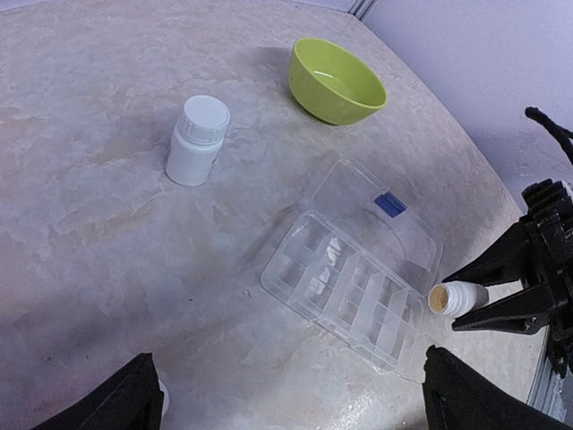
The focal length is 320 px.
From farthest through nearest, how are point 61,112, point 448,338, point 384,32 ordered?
1. point 384,32
2. point 448,338
3. point 61,112

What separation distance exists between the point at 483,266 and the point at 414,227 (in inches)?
4.06

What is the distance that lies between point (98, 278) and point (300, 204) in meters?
0.156

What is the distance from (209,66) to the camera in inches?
11.33

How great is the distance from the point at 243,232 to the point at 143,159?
8.8 centimetres

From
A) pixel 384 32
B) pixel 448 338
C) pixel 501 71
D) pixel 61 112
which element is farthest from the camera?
pixel 384 32

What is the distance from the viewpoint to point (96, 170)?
184 mm

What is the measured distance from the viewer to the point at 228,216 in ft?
0.703

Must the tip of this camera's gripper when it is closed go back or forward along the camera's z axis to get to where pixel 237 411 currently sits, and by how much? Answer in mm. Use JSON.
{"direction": "forward", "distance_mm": 58}

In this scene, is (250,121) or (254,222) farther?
(250,121)

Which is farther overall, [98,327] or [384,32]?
[384,32]

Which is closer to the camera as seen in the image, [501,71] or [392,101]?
[392,101]

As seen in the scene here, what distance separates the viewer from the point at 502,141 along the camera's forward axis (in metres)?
0.549

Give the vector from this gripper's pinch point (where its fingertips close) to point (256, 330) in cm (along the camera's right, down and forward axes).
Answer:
(-2.0, 1.8, 8.8)

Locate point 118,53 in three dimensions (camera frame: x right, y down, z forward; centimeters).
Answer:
(-16.1, -15.5, 24.5)

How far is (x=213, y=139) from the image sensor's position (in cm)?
17.9

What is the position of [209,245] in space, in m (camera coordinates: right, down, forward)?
(-0.050, 0.019, 0.197)

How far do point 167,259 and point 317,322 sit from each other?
0.105 meters

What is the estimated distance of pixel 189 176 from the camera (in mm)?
200

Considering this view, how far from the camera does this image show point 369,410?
0.184 m

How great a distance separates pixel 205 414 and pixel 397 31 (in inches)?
31.04

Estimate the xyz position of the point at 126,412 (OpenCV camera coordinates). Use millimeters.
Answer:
(-47, 57, 71)

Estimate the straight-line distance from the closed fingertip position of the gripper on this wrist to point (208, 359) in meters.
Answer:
0.086

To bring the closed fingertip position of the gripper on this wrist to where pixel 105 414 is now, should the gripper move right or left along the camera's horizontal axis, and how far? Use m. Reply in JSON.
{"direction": "left", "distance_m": 0.048}

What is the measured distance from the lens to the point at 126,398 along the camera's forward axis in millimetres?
72

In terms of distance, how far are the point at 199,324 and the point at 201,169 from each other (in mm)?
96

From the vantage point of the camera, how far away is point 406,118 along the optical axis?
0.425 m
